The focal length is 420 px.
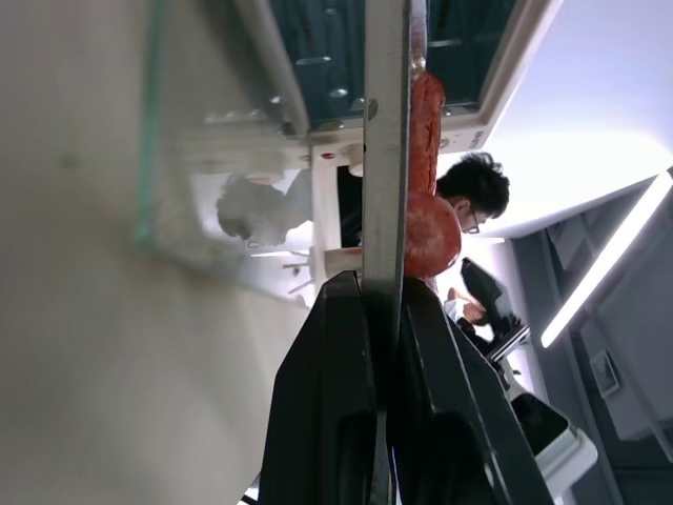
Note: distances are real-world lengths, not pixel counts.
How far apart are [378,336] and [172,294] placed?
0.340 feet

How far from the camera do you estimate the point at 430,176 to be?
112 mm

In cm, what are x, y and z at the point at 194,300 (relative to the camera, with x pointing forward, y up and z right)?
(16.4, -1.8, -5.6)

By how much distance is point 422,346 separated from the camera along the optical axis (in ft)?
0.208

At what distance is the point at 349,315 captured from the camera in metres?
0.067

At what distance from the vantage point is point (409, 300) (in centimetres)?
7.3

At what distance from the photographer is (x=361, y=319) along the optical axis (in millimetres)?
67

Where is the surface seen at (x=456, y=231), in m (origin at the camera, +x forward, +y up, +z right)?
(0.095, 0.005, 0.028)

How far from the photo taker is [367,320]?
7.1cm

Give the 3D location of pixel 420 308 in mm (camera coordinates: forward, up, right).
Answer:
(70, -9, 14)

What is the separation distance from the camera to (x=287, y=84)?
268mm

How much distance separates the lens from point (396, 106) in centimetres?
6.3

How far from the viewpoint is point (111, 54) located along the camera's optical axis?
123 millimetres
